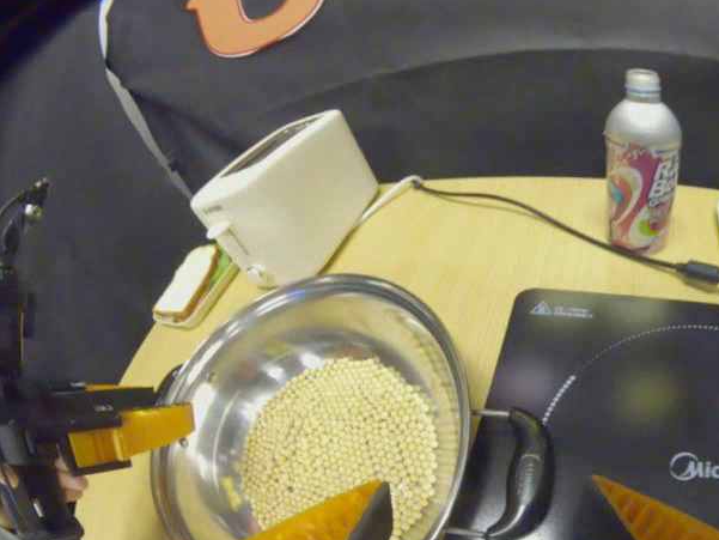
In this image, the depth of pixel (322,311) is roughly 28 cm.
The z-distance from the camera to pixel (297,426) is 26 cm.
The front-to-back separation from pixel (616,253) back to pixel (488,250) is 7 cm.
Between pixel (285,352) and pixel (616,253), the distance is 29 cm.
